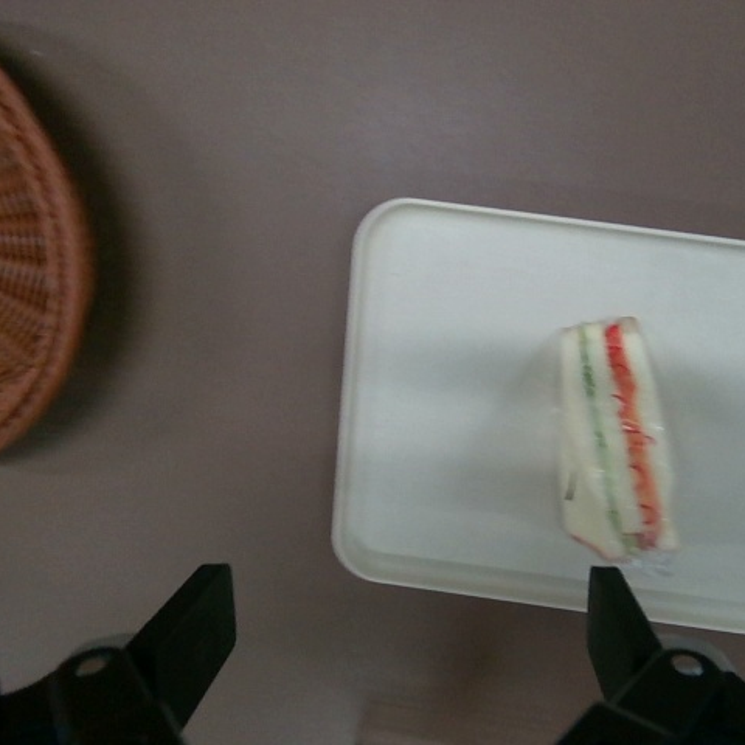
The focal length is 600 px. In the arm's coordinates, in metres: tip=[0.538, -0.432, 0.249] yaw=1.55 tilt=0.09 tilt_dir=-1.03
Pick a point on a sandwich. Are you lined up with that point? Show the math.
Sandwich: pixel (620, 443)
Going straight down, the gripper lands at: (467, 382)
Offset right in the picture ≈ 0.094 m
Offset up in the picture ≈ -0.026 m
Picture right, in the arm's axes = (cos(yaw), sin(yaw)) = (cos(1.55), sin(1.55)) = (0.021, 1.000)
Picture up, in the arm's axes = (-sin(yaw), cos(yaw)) = (-1.000, 0.021)
Move = offset right · picture right + offset up · picture up = 0.094 · (0.021, 1.000) + (-0.026) · (-1.000, 0.021) = (0.028, 0.093) m
Target = tip + move = (0.538, -0.432) + (0.028, 0.093) = (0.566, -0.339) m
Length of the move = √(0.028² + 0.093²) = 0.097 m
Lined up (within 0.02 m)? 0.097 ≥ 0.02, so no
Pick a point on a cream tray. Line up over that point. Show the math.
Cream tray: pixel (457, 390)
Going straight down, the gripper lands at: (467, 382)
Offset right in the picture ≈ -0.007 m
Offset up in the picture ≈ -0.005 m
Picture right, in the arm's axes = (cos(yaw), sin(yaw)) = (cos(1.55), sin(1.55)) = (0.021, 1.000)
Picture up, in the arm's axes = (-sin(yaw), cos(yaw)) = (-1.000, 0.021)
Move = offset right · picture right + offset up · picture up = -0.007 · (0.021, 1.000) + (-0.005) · (-1.000, 0.021) = (0.005, -0.007) m
Target = tip + move = (0.538, -0.432) + (0.005, -0.007) = (0.543, -0.439) m
Length of the move = √(0.005² + (-0.007)²) = 0.009 m
Lined up already (within 0.02 m)? 0.009 < 0.02, so yes
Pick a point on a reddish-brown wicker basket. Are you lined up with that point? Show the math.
Reddish-brown wicker basket: pixel (6, 264)
Going straight down, the gripper lands at: (467, 382)
Offset right in the picture ≈ -0.298 m
Offset up in the picture ≈ 0.081 m
Picture right, in the arm's axes = (cos(yaw), sin(yaw)) = (cos(1.55), sin(1.55)) = (0.021, 1.000)
Picture up, in the arm's axes = (-sin(yaw), cos(yaw)) = (-1.000, 0.021)
Move = offset right · picture right + offset up · picture up = -0.298 · (0.021, 1.000) + 0.081 · (-1.000, 0.021) = (-0.087, -0.296) m
Target = tip + move = (0.538, -0.432) + (-0.087, -0.296) = (0.451, -0.728) m
Length of the move = √((-0.087)² + (-0.296)²) = 0.309 m
Lined up (within 0.02 m)? 0.309 ≥ 0.02, so no
